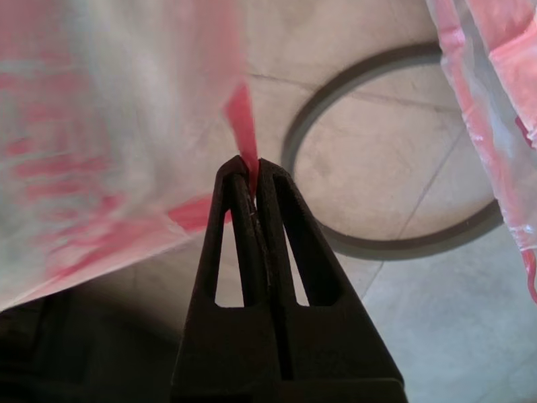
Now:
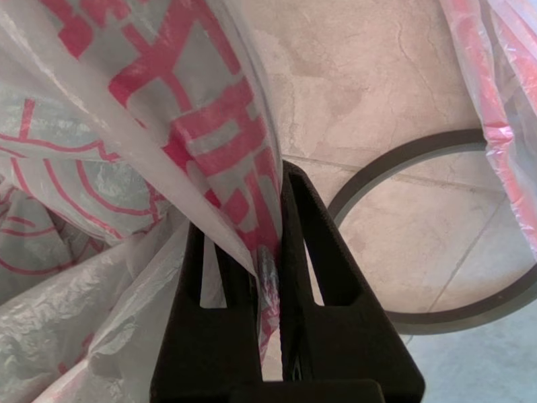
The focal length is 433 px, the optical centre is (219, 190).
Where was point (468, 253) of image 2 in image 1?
[435, 177]
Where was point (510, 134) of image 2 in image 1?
[463, 38]
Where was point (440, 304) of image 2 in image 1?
[409, 231]
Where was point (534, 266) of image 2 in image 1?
hidden
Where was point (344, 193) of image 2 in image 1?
[305, 113]
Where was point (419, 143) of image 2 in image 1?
[379, 59]
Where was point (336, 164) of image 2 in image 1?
[295, 82]
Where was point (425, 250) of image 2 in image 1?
[391, 174]
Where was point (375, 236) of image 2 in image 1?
[338, 159]
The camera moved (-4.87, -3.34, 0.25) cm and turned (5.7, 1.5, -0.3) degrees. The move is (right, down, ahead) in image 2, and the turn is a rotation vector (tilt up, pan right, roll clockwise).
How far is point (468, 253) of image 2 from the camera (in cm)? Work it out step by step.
Match in image 1: (435, 177)
Lens distortion: small
With the camera's turn undone = (435, 177) rotated by (-5.7, -1.5, 0.3) degrees = (421, 221)
Shift in x = 421 - 468 = -47 px
Pixels from centre = 421 - 219 = 202 px
Depth = (focal length × move right - pixels from centre × move ahead) / shift = (433 × (-4.87) - 202 × 0.25) / (-47) = (-2108.71 - 50.5) / (-47) = -2159.21 / (-47) = 45.9 cm
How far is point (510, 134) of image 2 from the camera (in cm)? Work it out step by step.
Match in image 1: (463, 38)
Lens distortion: small
With the camera's turn undone = (463, 38) rotated by (-5.7, -1.5, 0.3) degrees = (442, 88)
Shift in x = 442 - 510 = -68 px
Pixels from centre = 442 - 219 = 223 px
Depth = (focal length × move right - pixels from centre × move ahead) / shift = (433 × (-4.87) - 223 × 0.25) / (-68) = (-2108.71 - 55.75) / (-68) = -2164.46 / (-68) = 31.8 cm
